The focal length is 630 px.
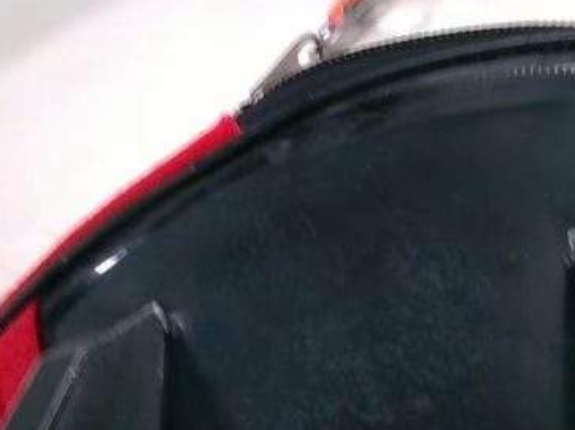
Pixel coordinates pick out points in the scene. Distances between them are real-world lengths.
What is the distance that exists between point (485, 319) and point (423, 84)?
0.049m

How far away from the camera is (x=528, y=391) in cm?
9.1

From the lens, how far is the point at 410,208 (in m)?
0.110

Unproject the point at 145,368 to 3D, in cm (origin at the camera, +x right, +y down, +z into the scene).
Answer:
(-2.1, 2.3, 9.3)

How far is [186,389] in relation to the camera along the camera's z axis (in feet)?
0.329

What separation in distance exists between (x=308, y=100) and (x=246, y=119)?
1.3 cm

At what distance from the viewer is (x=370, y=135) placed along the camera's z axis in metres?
0.120

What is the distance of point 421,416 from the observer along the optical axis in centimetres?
9.2

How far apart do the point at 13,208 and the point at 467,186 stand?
0.105m

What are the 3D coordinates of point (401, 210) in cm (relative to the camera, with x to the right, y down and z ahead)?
(2.0, -0.1, 11.0)

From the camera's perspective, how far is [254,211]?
11.5cm

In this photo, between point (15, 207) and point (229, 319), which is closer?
point (229, 319)

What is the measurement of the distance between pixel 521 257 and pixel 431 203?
0.059ft

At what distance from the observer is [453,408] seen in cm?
9.1

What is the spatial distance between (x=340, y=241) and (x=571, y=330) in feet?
0.131

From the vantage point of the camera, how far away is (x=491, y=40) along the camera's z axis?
0.405 feet

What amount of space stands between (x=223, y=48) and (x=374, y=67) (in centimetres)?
5.0

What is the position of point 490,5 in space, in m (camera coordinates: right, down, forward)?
(0.050, -0.052, 0.158)

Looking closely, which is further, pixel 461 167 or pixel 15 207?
pixel 15 207

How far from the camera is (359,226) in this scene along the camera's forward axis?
110mm
